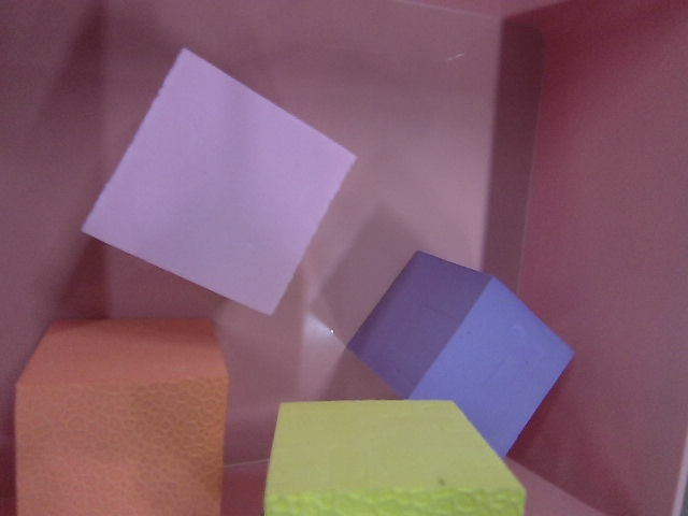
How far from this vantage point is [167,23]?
0.653 feet

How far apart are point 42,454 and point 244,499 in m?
0.099

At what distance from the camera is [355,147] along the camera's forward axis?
23.5cm

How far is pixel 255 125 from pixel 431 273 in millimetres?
112

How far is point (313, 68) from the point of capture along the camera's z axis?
0.222 m

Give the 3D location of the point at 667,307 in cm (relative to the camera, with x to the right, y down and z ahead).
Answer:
(13.3, 2.0, 20.6)

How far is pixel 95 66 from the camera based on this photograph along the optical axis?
19.3 cm

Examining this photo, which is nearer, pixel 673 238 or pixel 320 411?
pixel 320 411

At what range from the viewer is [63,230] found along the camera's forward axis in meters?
0.201

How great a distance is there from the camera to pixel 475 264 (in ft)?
0.887

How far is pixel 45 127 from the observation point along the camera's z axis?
19.1cm

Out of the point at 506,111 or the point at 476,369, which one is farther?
the point at 506,111

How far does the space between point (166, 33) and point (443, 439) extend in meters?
0.182

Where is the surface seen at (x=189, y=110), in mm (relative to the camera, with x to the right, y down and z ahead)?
(-47, -46, 152)

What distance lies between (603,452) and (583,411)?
20 millimetres

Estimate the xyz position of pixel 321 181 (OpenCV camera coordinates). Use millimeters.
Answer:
(-7, -27, 169)

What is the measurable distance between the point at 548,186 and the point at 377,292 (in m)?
0.107

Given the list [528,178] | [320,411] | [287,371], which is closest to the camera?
[320,411]

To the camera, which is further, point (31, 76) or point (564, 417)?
point (564, 417)

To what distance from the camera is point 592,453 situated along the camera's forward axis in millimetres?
237

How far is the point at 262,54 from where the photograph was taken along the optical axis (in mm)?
213

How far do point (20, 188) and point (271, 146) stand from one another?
4.19 inches

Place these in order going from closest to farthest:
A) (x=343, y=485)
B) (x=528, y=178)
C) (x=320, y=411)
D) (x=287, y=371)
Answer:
(x=343, y=485) → (x=320, y=411) → (x=287, y=371) → (x=528, y=178)
